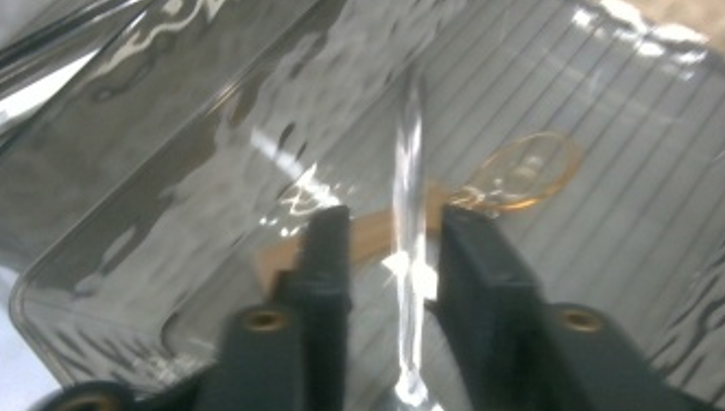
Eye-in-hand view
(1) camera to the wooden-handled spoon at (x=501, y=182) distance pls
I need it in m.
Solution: Measured from the camera, the wooden-handled spoon at (x=501, y=182) is 0.201 m away.
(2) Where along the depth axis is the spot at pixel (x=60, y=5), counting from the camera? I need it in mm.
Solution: The spot at pixel (x=60, y=5) lies at roughly 267 mm from the camera.
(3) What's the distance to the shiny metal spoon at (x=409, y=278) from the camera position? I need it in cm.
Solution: From where the picture was taken, the shiny metal spoon at (x=409, y=278) is about 18.8 cm away.
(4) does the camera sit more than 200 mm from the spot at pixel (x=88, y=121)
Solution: no
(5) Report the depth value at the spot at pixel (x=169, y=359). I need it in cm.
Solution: The spot at pixel (x=169, y=359) is at a depth of 18.4 cm.
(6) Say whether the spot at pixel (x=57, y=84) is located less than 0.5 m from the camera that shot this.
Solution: yes
